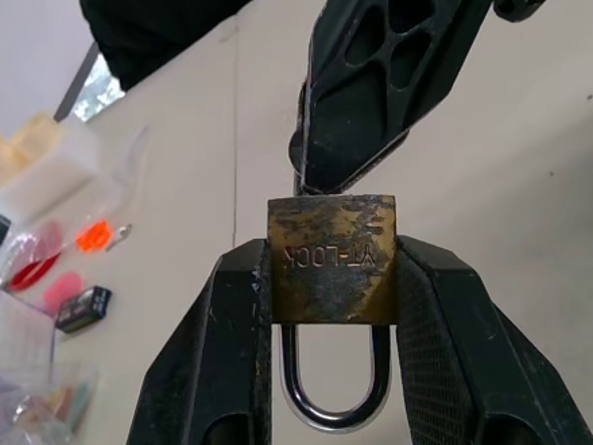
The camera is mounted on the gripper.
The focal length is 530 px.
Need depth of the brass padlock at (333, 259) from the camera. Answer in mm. The camera is 95 mm from the brass padlock at (333, 259).
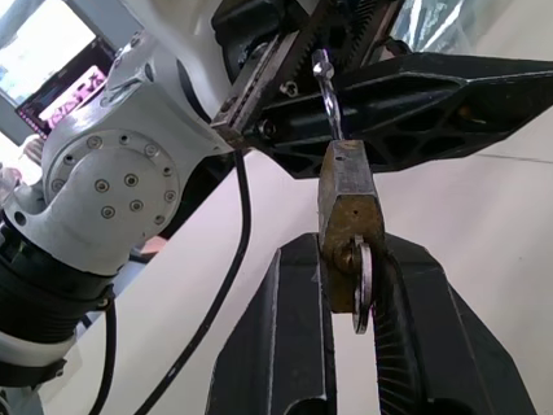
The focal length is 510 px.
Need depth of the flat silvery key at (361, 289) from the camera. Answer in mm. The camera is 82 mm from the flat silvery key at (361, 289).
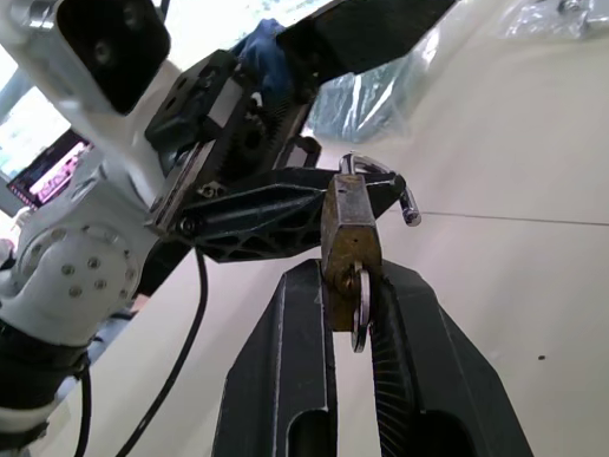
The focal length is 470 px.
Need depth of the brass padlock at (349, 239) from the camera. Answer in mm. The camera is 83 mm from the brass padlock at (349, 239).
